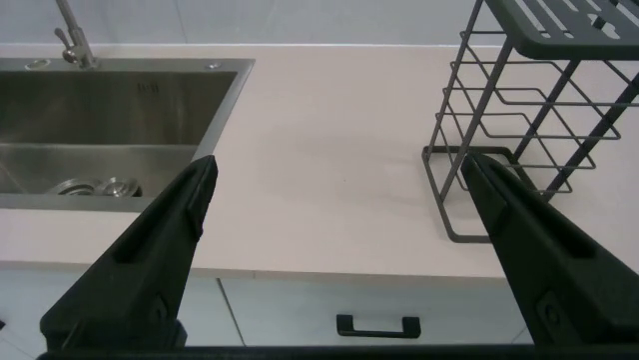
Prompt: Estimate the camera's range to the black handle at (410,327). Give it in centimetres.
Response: Maybe 38.0 centimetres.

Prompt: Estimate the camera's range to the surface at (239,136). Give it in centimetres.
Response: Maybe 45.6 centimetres.

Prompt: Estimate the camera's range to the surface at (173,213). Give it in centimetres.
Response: Maybe 9.5 centimetres.

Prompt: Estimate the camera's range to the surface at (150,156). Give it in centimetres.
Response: Maybe 66.5 centimetres.

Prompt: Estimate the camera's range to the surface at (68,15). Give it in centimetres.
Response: Maybe 57.8 centimetres.

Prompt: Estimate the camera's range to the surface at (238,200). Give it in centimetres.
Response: Maybe 36.4 centimetres.

